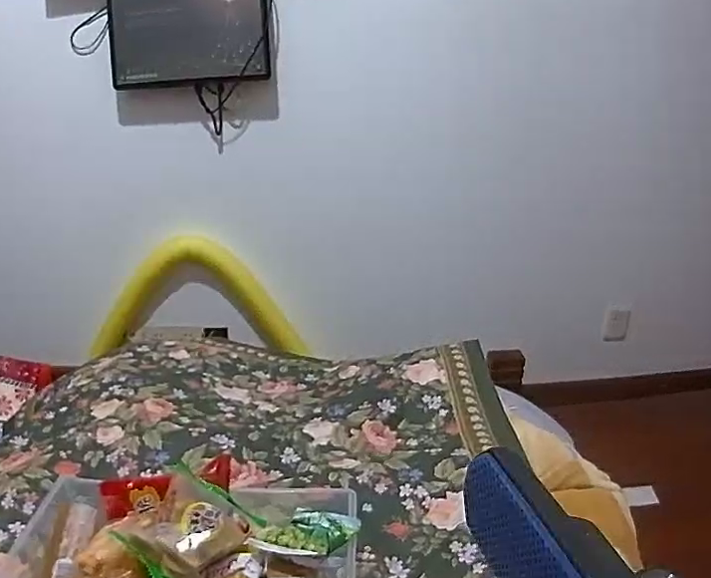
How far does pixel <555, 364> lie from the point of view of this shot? 1.82 metres
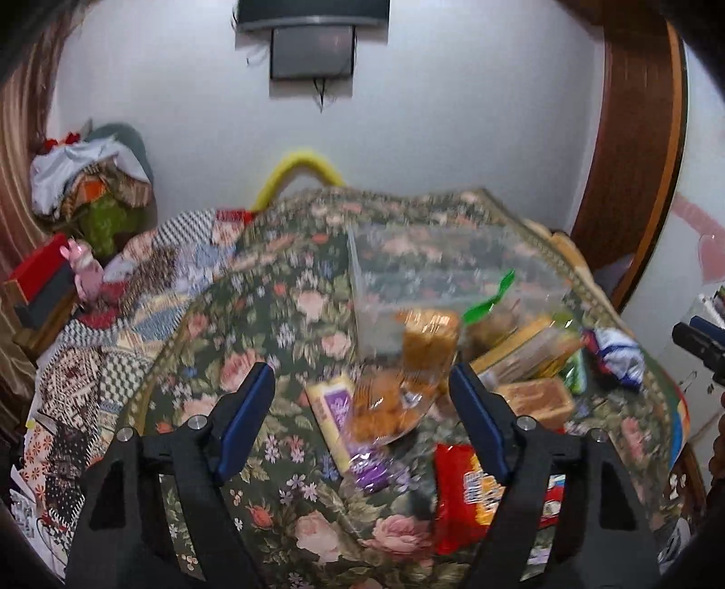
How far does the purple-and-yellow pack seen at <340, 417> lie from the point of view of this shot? 0.21 metres
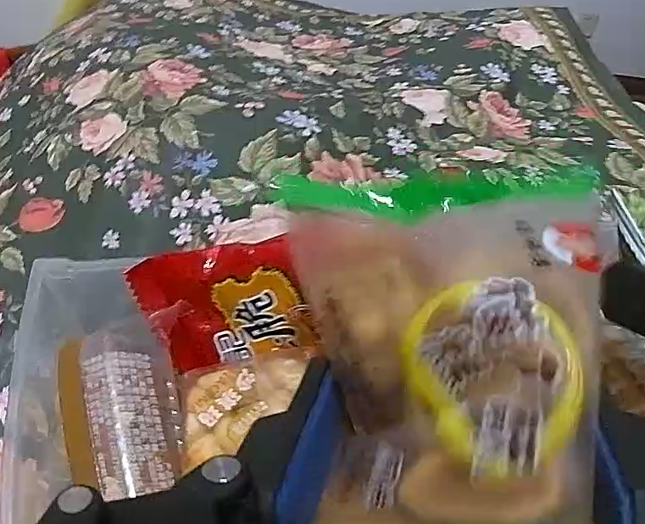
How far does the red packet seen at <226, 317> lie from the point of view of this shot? 0.17 metres
